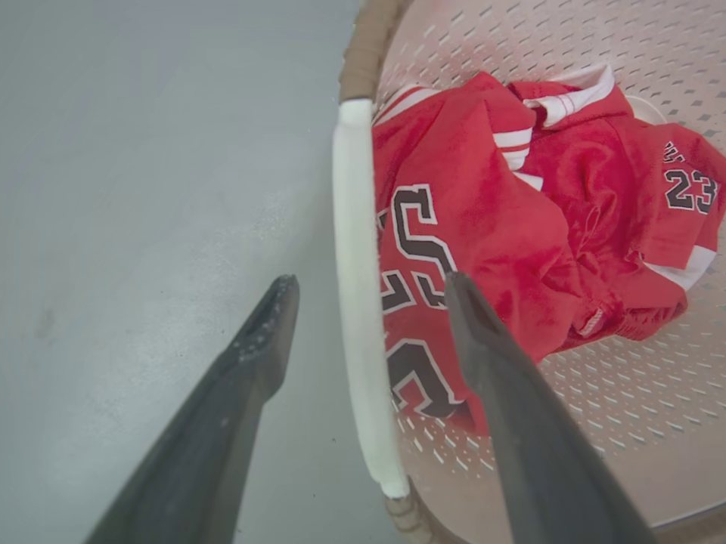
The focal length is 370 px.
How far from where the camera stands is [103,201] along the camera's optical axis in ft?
0.834

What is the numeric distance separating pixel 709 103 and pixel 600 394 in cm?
21.4

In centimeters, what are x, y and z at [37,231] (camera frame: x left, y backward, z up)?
(22.2, -25.4, 2.8)

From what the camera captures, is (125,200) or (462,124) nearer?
(462,124)

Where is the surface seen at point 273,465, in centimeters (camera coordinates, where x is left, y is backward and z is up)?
(7.0, -29.5, -15.2)

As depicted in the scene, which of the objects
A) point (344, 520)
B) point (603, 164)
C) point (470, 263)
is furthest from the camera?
point (344, 520)

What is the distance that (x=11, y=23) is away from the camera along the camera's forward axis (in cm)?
23.0

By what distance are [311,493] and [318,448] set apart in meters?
0.042

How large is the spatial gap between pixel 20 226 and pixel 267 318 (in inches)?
10.84

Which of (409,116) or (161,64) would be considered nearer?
(409,116)

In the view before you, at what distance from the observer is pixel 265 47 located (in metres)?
0.245

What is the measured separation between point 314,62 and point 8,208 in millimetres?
230

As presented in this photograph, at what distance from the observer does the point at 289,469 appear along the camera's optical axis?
0.303 metres

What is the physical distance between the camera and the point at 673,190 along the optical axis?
0.244 m

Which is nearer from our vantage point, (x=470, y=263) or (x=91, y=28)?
(x=470, y=263)

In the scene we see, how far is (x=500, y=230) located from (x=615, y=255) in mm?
121

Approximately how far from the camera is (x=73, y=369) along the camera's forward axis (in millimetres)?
269

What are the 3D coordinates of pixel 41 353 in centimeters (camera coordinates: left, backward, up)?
(22.9, -26.7, -5.8)

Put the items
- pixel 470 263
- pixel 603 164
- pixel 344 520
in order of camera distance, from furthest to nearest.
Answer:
1. pixel 344 520
2. pixel 603 164
3. pixel 470 263

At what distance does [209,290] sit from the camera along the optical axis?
0.869 feet

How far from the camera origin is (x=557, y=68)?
0.217 m

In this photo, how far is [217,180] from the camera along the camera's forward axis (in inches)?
10.16

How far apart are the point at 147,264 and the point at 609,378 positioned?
1.086 ft
